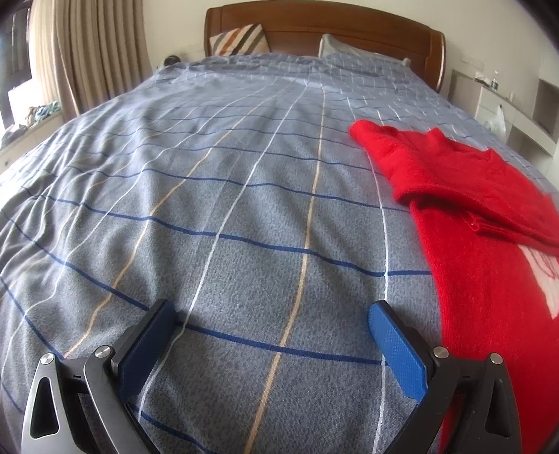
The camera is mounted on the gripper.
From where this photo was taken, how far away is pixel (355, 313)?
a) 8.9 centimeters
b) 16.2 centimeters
a) 8.9 centimeters
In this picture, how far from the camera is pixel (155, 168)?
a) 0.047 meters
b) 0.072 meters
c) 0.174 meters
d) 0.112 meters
c) 0.174 meters
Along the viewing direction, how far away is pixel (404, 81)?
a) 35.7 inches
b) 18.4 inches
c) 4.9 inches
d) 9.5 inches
a) 35.7 inches
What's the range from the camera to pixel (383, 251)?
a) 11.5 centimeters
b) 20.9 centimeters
a) 11.5 centimeters
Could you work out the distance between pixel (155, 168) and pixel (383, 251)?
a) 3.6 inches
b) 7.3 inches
b) 7.3 inches
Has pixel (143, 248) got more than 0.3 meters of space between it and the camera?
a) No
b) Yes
a) No
